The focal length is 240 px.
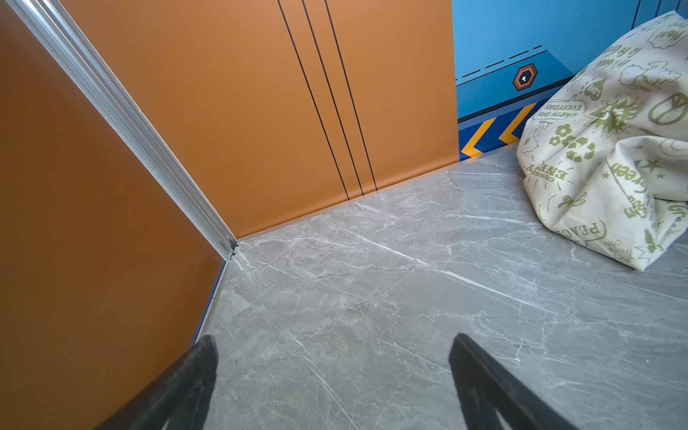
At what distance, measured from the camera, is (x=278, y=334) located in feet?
1.215

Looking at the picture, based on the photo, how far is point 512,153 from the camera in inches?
19.36

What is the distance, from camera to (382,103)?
48.9cm

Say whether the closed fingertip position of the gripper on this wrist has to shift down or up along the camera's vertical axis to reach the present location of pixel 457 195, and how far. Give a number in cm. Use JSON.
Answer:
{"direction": "up", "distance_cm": 7.8}

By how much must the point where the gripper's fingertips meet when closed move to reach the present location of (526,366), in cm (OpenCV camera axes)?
(19.4, 9.6, 14.9)

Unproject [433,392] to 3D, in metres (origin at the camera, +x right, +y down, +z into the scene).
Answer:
(0.103, 0.179, 0.254)

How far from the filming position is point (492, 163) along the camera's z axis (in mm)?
490

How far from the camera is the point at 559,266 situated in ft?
0.991

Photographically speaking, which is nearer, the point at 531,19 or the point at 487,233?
the point at 487,233

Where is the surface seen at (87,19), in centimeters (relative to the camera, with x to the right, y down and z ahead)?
(-40.3, -29.1, 39.1)

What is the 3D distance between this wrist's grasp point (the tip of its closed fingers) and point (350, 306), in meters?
0.283

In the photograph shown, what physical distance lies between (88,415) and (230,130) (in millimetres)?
450

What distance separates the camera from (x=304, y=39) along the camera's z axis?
1.390 feet

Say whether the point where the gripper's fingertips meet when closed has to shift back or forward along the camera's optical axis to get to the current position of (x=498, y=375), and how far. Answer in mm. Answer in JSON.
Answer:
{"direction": "back", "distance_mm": 23}

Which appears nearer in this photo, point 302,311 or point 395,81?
point 302,311

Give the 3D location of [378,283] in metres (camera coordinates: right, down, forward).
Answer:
(0.067, 0.105, 0.376)

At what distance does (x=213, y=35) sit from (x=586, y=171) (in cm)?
59.5

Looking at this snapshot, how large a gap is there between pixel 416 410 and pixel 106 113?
634mm

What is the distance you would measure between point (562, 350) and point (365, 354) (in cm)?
20.4

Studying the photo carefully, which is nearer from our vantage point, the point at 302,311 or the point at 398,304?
the point at 398,304

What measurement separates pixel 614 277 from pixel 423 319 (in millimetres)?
215

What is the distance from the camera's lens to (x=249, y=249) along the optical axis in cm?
56.0

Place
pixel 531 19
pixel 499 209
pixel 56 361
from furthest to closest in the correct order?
pixel 531 19 → pixel 499 209 → pixel 56 361

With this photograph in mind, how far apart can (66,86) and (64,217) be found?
20.7cm

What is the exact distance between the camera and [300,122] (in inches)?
19.70

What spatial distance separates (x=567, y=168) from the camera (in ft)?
1.071

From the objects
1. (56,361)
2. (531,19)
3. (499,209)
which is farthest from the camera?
(531,19)
